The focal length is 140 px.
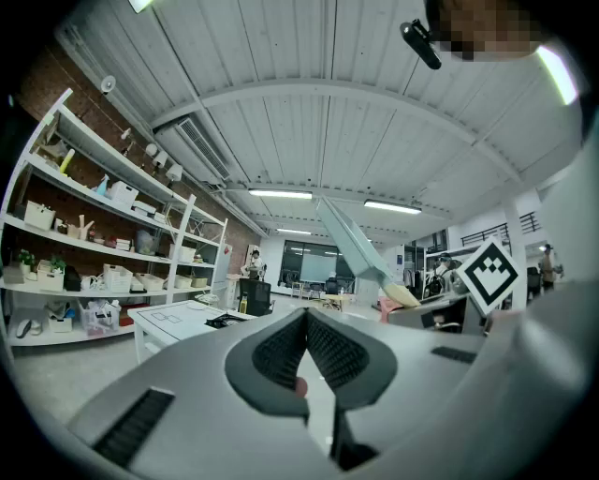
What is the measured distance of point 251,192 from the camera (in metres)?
2.603

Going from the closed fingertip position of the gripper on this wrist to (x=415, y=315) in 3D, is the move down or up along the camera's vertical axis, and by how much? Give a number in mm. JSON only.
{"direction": "down", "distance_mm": 55}

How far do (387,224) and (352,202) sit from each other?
2.167 m

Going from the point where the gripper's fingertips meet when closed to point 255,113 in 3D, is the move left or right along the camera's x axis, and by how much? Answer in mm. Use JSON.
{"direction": "left", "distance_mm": 588}

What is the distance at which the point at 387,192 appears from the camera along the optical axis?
8.539 feet

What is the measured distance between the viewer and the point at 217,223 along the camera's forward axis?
2.619 m

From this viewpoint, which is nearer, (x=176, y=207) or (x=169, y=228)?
(x=169, y=228)

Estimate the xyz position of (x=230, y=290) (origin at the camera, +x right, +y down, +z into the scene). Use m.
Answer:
(-1.836, 1.312, 3.328)

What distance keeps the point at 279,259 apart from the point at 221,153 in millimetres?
4252

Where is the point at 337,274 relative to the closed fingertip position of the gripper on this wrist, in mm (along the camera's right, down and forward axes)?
(1411, 1322, 5318)

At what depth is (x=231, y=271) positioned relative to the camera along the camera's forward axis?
430.9 centimetres

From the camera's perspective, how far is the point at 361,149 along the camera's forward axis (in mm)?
1771

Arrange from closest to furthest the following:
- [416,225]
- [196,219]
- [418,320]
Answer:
[418,320]
[196,219]
[416,225]

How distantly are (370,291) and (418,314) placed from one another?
20.615 feet

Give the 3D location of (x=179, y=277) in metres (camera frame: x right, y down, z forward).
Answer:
(-1.985, 0.624, 1.833)

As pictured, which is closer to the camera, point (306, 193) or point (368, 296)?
point (306, 193)

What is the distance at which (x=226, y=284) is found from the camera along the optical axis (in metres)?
3.135

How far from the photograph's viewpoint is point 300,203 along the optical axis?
3745mm

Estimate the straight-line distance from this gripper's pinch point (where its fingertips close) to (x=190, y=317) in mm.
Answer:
1043

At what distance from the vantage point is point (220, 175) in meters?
2.303

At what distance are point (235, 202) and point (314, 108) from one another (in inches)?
137.37

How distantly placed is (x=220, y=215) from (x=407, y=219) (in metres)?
5.294

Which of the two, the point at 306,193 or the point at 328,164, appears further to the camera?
the point at 306,193

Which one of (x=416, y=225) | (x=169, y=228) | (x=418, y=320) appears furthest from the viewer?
(x=416, y=225)

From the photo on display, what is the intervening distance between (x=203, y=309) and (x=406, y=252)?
25.243ft

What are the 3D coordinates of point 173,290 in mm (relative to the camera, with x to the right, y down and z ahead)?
(-1850, 732, 1567)

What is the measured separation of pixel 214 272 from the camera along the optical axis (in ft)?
8.394
